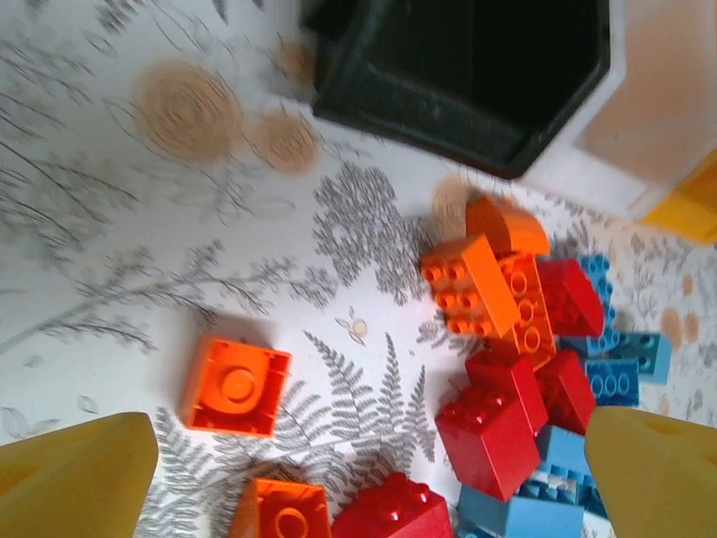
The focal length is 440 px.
(1) To push the stray orange brick at (235,383) away from the red lego at (401,509), which side of the stray orange brick at (235,383) does my hand go on, left or right, from the camera's view?
Solution: right
(2) If one sentence says the black bin at (468,81) is not left of centre and another says the black bin at (468,81) is not right of centre, which sentence is wrong, the second or the first?
Solution: the second
(3) After swapping the red lego at (401,509) with the stray orange brick at (235,383), is the red lego at (401,509) on the left or right side of the stray orange brick at (235,383), as seen by the camera?
Solution: left
